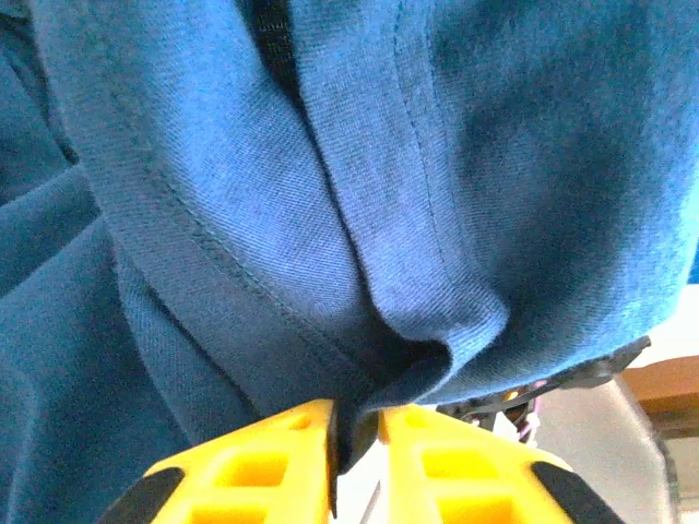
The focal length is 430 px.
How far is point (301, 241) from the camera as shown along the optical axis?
8.0cm

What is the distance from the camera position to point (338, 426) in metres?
0.09

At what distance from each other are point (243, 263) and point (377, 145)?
3.2 centimetres

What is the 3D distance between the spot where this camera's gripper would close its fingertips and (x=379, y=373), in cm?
1.1

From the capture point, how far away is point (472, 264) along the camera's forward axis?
0.08 metres

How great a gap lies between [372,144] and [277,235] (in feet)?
0.08

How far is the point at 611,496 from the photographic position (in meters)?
0.56

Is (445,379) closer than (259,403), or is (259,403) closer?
(445,379)

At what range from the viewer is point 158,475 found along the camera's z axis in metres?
0.06

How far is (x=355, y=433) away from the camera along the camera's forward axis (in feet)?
0.28

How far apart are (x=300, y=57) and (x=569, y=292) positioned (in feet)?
0.20

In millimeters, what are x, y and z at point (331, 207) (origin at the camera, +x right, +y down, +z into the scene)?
(-3, -10, 80)

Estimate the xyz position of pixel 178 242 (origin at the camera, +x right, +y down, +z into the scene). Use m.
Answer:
(-0.031, -0.003, 0.078)

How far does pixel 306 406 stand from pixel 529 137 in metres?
0.07

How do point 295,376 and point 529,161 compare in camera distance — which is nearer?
point 529,161

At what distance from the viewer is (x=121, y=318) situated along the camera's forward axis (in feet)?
0.41

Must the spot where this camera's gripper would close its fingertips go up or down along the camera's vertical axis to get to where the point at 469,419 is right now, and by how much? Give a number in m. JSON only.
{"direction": "down", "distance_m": 0.118}

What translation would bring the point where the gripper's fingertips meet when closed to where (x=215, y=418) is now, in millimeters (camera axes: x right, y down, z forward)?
(-34, 3, 9)

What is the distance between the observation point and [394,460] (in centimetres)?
6.7

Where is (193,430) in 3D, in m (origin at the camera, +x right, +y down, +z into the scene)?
(-0.038, 0.041, 0.104)

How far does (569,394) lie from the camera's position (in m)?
0.59

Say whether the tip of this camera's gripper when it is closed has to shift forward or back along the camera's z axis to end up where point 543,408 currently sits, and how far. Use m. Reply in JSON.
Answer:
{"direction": "forward", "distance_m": 0.430}

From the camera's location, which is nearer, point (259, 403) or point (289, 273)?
point (289, 273)

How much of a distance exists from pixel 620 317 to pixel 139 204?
0.09m

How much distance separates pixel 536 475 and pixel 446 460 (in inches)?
0.62
